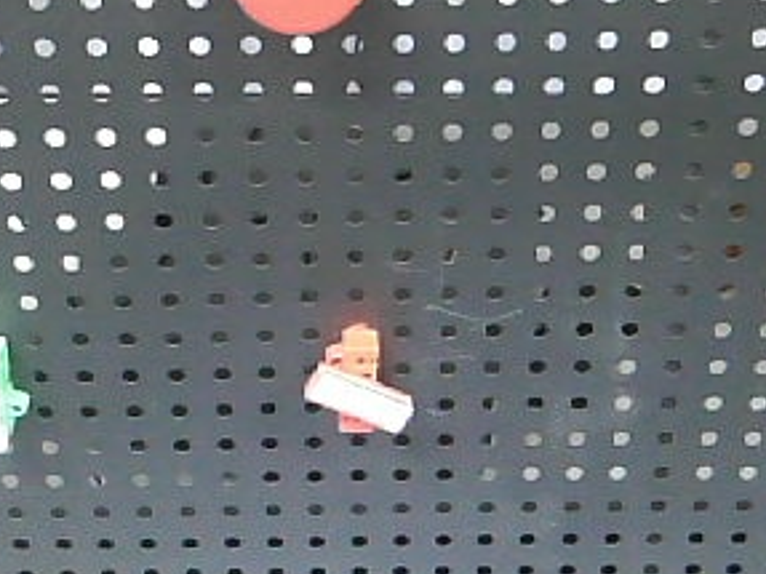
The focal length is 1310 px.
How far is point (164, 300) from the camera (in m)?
0.443
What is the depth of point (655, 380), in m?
0.465
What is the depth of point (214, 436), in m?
0.471
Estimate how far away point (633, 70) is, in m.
0.409
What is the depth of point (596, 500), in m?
0.489
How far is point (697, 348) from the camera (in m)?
0.459
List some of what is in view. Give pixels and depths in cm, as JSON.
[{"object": "red white small knob", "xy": [348, 383], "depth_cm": 44.6}, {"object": "black perforated pegboard panel", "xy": [145, 89], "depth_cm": 41.0}]
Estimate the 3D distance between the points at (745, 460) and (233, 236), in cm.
20.8
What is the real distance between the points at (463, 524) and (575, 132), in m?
0.168
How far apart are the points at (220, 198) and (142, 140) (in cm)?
3.3
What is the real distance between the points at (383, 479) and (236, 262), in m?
0.107
